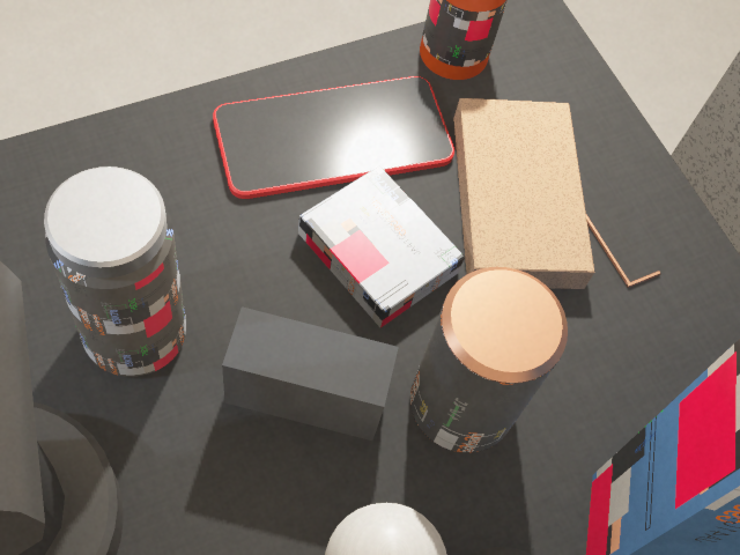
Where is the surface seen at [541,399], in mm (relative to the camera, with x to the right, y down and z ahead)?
(108, 77, 606)

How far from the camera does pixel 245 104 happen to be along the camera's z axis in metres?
0.679

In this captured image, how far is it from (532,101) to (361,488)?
1.062ft

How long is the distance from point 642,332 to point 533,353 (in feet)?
0.593

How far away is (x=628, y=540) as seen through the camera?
49.3 centimetres

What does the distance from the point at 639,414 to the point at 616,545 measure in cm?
12.0

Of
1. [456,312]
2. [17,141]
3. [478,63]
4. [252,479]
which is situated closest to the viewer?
[456,312]

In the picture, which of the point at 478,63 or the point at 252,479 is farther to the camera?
the point at 478,63

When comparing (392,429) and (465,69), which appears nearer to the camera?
(392,429)

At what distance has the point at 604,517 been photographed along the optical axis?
1.782 ft

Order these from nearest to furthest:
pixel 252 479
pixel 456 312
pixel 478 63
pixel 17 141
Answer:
pixel 456 312
pixel 252 479
pixel 17 141
pixel 478 63

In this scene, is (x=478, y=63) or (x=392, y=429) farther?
(x=478, y=63)

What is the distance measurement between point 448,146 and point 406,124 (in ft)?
0.111

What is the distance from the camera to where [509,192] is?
0.648m

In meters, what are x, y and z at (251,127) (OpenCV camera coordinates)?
(-0.083, -0.104, 0.670)

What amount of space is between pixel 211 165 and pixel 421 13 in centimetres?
116.1

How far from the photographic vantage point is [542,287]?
503 mm

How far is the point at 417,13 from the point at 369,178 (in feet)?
3.831

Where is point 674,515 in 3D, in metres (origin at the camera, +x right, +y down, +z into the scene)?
(0.138, 0.108, 0.437)

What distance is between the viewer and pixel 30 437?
37.4 centimetres

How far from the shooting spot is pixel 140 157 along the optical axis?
65.9 cm

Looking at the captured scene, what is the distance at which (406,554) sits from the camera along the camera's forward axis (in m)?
0.486

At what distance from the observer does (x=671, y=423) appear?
0.469 m
